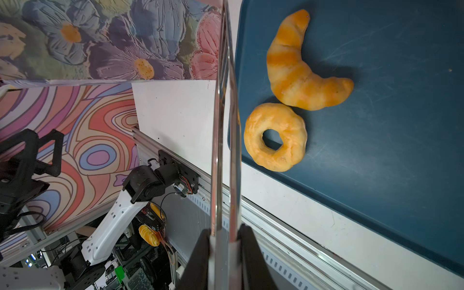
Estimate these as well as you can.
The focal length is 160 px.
Sideways bump of the croissant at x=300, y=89 with the gripper: trailing edge is left or right, camera view? left
Swiping the croissant away from the gripper: right or left, from the camera's view? right
